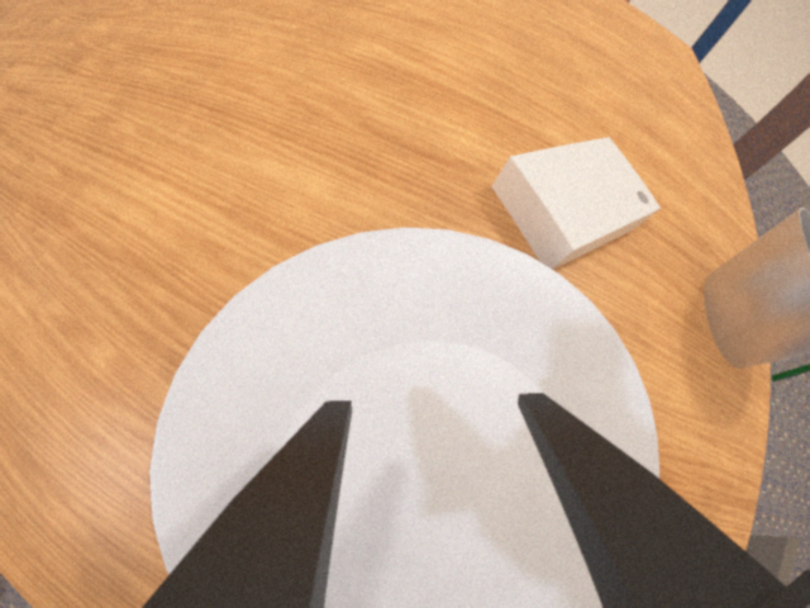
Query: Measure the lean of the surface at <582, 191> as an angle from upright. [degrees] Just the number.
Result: 90
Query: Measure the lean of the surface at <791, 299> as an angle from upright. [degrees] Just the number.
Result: 3
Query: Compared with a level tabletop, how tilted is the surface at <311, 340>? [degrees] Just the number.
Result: 17
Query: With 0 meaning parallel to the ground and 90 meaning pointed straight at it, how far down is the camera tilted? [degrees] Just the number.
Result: 68
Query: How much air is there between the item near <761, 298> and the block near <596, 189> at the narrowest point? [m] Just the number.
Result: 0.079
